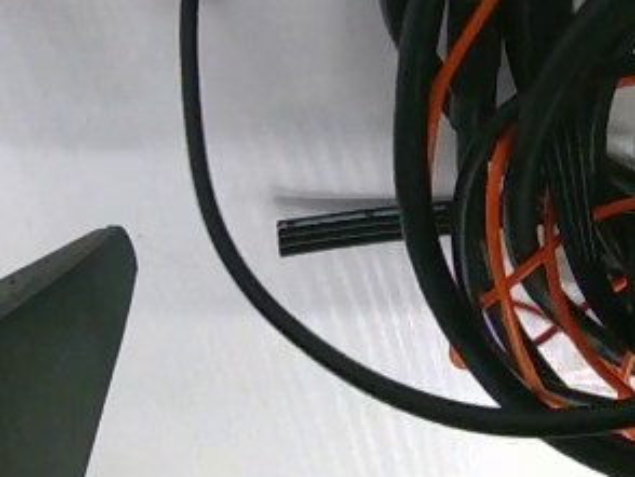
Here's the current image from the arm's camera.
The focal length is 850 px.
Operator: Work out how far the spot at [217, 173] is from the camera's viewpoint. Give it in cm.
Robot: It's 17.2 centimetres away.
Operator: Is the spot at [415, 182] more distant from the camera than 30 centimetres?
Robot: no
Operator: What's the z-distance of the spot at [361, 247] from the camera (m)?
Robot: Roughly 0.178 metres.
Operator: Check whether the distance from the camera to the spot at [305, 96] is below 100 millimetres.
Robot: no
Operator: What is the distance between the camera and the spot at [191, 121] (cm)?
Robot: Around 15.7 centimetres.
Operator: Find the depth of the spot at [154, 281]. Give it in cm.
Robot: It's 19.3 centimetres away.
